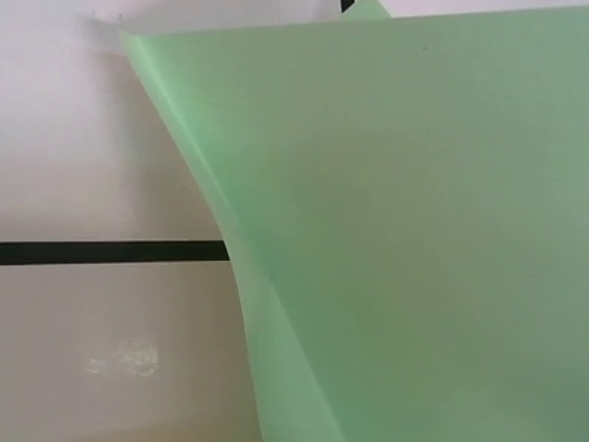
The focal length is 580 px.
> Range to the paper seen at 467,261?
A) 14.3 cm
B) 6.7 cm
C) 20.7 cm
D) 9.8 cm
A
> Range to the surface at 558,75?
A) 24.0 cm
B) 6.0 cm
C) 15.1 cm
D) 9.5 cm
C
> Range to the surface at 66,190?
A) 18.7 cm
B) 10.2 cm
B
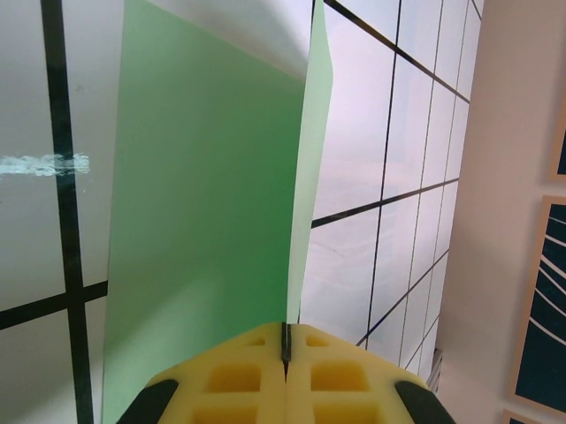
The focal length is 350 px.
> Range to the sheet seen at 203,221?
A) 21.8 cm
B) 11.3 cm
B
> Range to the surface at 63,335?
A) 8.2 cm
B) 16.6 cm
A
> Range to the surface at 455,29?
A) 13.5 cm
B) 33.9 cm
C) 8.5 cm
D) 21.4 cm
B
